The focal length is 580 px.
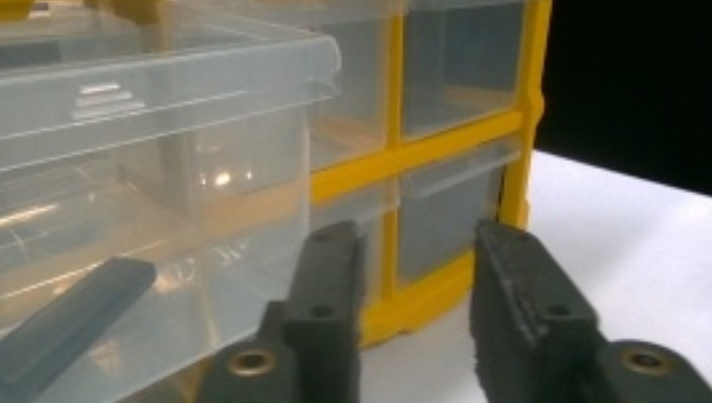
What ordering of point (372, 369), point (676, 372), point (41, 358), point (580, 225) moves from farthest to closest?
point (580, 225) → point (372, 369) → point (41, 358) → point (676, 372)

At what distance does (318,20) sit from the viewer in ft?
0.79

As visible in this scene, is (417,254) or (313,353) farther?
(417,254)

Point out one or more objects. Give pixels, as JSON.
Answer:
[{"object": "drawer", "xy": [46, 246]}]

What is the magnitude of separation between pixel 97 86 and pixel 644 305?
38.6 cm

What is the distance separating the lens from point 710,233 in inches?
19.15

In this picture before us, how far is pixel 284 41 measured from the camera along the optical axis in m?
0.13

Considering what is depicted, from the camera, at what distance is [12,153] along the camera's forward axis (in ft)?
0.32

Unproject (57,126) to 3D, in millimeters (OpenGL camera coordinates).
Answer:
(-52, 13, -101)

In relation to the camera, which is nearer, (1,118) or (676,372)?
(676,372)

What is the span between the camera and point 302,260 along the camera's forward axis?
9.5 centimetres

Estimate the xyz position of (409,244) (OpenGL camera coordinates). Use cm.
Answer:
(3.2, -2.6, -34.9)

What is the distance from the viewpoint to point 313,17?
9.37 inches

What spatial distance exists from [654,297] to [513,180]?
129 millimetres

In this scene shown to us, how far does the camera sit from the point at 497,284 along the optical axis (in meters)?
0.09

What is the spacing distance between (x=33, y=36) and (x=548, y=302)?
0.559ft

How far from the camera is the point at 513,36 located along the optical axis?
0.36m

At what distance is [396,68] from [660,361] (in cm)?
23.8
